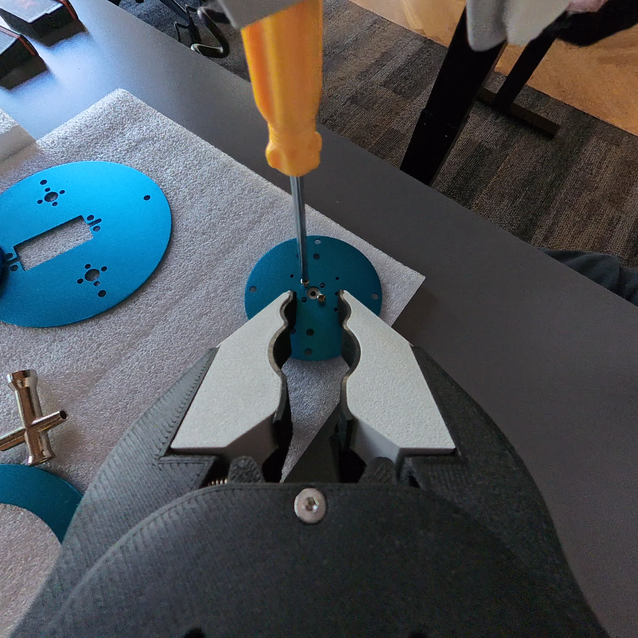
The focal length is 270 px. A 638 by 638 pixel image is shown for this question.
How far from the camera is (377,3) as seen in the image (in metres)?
1.54

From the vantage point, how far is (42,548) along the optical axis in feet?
0.38

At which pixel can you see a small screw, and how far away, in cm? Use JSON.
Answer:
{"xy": [304, 282], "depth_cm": 15.5}

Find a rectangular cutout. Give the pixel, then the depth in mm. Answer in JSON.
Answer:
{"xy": [56, 243], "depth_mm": 166}

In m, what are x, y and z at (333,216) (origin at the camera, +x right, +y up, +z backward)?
(0.010, 0.070, -0.183)

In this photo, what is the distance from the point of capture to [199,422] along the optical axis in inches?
2.74

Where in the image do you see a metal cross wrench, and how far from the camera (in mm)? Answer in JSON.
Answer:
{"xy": [33, 424], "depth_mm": 126}

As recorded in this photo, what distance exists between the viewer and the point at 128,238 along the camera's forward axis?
0.17 m

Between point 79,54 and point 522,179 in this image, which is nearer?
point 79,54

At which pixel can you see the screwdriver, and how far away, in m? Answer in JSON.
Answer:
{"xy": [286, 86], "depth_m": 0.061}

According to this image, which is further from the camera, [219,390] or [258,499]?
[219,390]

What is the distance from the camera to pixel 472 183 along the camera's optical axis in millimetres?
1130

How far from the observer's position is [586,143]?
1.23m

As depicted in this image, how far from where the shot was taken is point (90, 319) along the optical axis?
15.1 centimetres

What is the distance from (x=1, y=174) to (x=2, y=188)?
0.01m

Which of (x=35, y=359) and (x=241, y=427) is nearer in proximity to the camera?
(x=241, y=427)

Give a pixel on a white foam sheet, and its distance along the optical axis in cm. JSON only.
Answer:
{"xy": [138, 145], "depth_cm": 19.5}

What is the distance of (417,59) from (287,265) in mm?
1863

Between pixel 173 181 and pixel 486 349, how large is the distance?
23.0 cm

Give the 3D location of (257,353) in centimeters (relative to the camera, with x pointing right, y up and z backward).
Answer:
(-2.1, -1.2, -9.3)

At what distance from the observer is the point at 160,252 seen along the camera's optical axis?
0.17 metres

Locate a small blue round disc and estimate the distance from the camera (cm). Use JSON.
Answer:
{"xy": [321, 262], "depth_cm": 16.3}

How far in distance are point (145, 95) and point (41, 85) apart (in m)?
0.08
